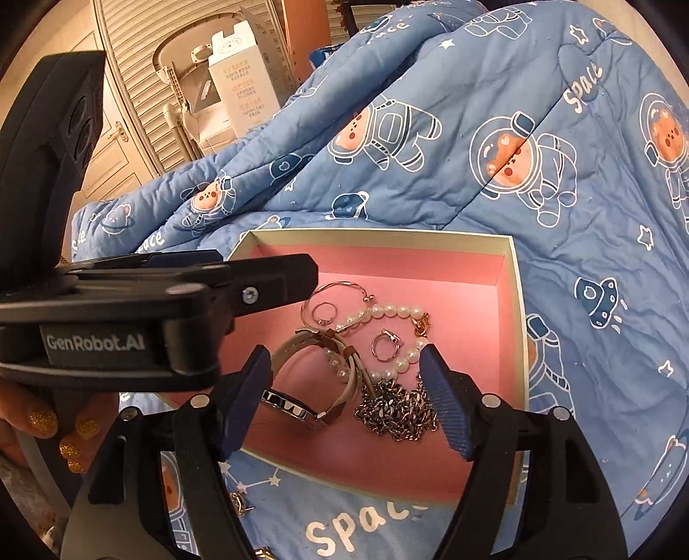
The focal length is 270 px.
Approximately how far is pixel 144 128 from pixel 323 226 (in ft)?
4.698

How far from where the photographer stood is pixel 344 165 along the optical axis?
0.795 feet

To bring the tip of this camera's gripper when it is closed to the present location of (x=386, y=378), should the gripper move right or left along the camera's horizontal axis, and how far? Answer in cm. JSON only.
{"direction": "right", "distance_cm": 2.4}

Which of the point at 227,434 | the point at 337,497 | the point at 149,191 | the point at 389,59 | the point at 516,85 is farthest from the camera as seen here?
the point at 149,191

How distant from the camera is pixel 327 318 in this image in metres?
0.191

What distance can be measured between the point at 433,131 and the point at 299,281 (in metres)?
0.177

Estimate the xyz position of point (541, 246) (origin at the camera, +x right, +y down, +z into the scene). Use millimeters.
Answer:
(164, -26, 174)

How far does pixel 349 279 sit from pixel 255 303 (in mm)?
137

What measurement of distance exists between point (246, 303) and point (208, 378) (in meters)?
0.033

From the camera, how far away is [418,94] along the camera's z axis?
173mm

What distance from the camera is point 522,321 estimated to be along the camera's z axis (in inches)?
4.08

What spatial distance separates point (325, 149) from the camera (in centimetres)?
25.0

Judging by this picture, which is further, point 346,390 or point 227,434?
point 346,390

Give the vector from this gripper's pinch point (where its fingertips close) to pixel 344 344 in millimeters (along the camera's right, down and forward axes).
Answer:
(-1, 2, 19)

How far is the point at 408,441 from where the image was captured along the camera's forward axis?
0.405ft

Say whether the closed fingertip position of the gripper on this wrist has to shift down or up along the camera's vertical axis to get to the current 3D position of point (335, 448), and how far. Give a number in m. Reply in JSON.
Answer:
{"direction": "down", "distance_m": 0.061}

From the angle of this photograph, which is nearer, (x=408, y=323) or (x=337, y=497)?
(x=337, y=497)

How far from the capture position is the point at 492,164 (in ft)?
0.594

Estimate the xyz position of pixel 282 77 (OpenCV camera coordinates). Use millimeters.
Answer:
(-138, -450, 458)

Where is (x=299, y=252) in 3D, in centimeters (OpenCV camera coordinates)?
(-3.6, -2.1, 21.1)

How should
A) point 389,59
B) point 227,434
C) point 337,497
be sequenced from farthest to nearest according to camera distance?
1. point 389,59
2. point 337,497
3. point 227,434

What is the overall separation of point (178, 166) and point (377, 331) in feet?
4.809

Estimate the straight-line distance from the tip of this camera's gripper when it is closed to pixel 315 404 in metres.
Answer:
0.049

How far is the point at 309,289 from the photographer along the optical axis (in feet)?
0.340

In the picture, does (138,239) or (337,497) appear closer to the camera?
(337,497)

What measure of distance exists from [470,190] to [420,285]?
0.318 feet

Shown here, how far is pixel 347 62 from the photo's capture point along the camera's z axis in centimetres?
22.6
